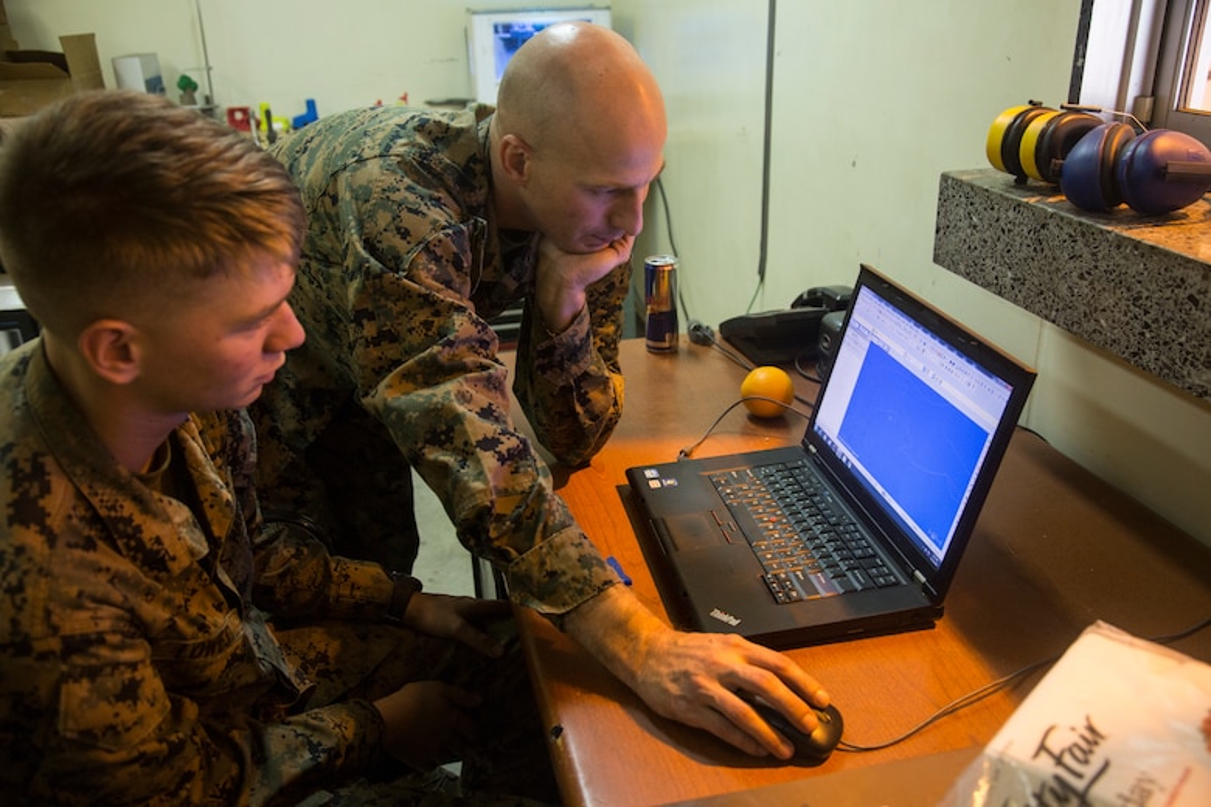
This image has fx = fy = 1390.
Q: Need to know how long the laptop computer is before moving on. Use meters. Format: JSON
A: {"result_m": 0.40}
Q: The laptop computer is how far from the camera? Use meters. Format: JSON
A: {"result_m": 1.42}
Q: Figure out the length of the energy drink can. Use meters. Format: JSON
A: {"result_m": 0.13}
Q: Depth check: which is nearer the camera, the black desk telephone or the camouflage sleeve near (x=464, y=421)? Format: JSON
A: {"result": "camouflage sleeve"}
